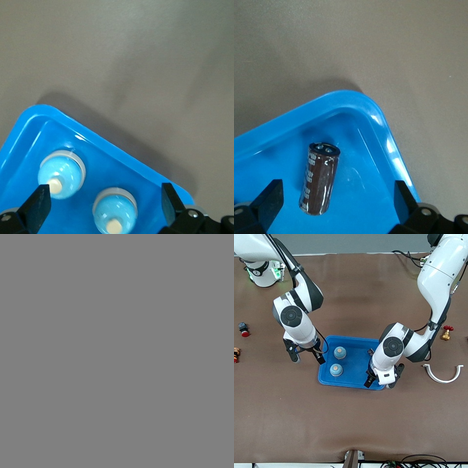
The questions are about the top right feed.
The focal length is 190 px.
Query: Actual length of the dark brown cylindrical electrolytic capacitor seen at x=319, y=177, please. Report lengths in centimetres.
Result: The physical length of the dark brown cylindrical electrolytic capacitor seen at x=319, y=177 comes to roughly 6.6 centimetres.
Query: Can you estimate how wide the dark brown cylindrical electrolytic capacitor seen at x=319, y=177 actually is? Report lengths in centimetres.
Result: Edge to edge, the dark brown cylindrical electrolytic capacitor seen at x=319, y=177 spans 2.6 centimetres.
Query: How far away does the dark brown cylindrical electrolytic capacitor seen at x=319, y=177 sit from the point where this was shot? Report lengths in centimetres.
Result: Looking through the camera, the dark brown cylindrical electrolytic capacitor seen at x=319, y=177 is about 15.9 centimetres away.
